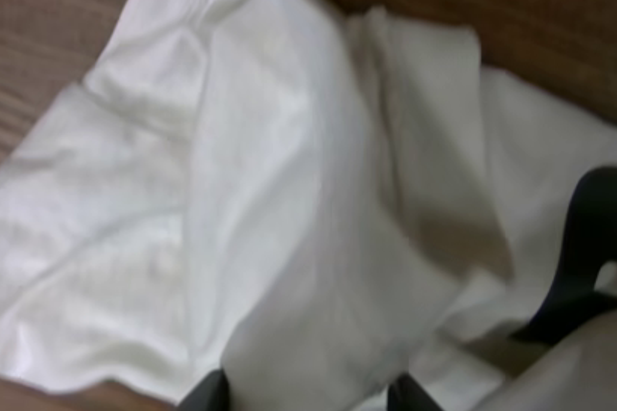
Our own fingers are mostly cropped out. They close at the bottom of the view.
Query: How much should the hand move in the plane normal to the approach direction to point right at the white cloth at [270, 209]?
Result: left 0.4 in, then up 1.0 in
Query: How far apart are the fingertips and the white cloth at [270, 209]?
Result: 1.6 in
